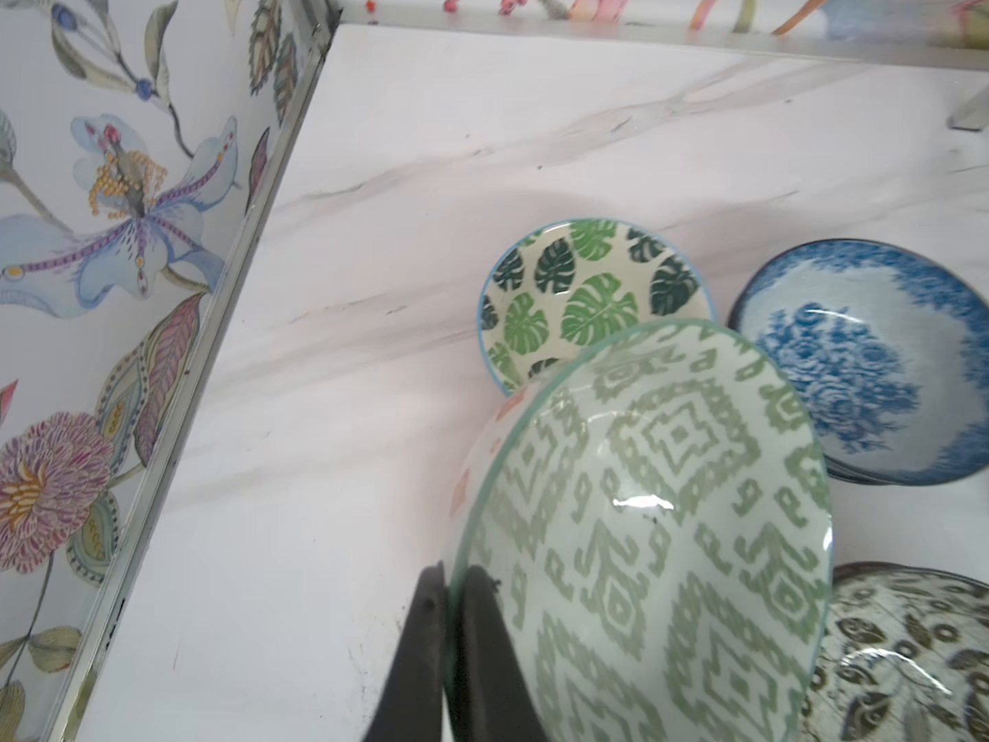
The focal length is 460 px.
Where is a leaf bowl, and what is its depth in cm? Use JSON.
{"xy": [591, 277], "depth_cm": 28.6}
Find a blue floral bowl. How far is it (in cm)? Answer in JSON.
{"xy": [892, 349], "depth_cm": 24.9}
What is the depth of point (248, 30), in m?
0.393
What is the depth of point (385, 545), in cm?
27.9
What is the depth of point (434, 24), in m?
0.439
